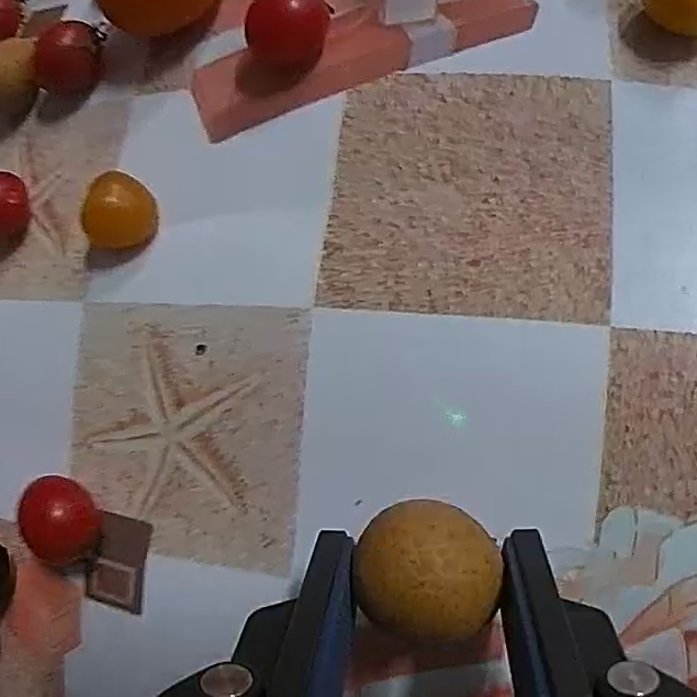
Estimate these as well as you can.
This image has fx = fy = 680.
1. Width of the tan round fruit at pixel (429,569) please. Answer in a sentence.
Edge to edge, the tan round fruit at pixel (429,569) spans 0.024 metres.
